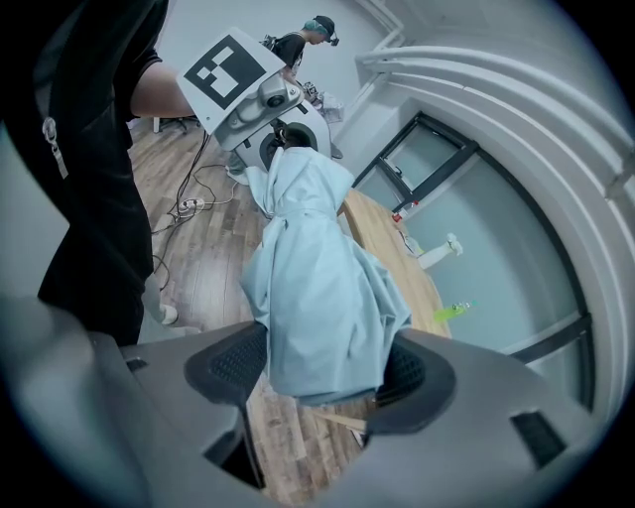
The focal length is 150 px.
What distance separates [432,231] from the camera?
1.276 m

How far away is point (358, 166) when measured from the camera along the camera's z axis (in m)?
1.968

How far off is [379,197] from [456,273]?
1.285m

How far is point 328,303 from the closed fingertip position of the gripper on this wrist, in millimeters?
42

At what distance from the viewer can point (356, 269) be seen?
0.091m

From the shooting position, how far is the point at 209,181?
1.204m

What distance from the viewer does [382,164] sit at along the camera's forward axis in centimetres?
179.2

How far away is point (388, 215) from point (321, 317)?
115.2cm

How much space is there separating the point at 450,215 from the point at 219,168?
2416 millimetres

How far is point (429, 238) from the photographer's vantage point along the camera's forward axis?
1.296 meters

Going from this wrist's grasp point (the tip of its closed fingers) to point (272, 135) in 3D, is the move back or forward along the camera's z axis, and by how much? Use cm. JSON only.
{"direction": "forward", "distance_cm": 2.9}

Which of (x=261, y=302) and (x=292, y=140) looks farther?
(x=292, y=140)

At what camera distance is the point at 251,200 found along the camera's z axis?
54.11 inches

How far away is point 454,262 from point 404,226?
587mm

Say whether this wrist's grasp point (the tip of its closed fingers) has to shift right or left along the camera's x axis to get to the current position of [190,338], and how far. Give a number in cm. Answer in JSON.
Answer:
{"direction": "left", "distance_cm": 4.9}

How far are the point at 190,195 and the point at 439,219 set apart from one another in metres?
2.305

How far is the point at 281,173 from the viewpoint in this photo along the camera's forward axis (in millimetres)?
122

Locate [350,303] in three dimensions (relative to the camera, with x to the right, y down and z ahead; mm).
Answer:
(18, 27, 78)

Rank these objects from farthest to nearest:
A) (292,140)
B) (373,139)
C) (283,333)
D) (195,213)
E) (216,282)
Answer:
(373,139)
(195,213)
(216,282)
(292,140)
(283,333)

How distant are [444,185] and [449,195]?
12.9 centimetres

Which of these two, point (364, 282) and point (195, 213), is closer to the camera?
point (364, 282)

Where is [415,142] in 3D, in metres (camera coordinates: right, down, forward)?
(1.251, -1.406, 1.460)

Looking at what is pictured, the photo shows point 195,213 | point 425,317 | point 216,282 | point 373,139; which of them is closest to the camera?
point 425,317

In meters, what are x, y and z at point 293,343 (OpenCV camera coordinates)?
(-0.012, 0.046, 0.069)

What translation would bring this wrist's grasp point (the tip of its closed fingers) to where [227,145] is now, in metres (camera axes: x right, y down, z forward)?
(-0.088, -0.167, 0.019)

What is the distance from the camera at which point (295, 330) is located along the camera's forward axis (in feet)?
0.235
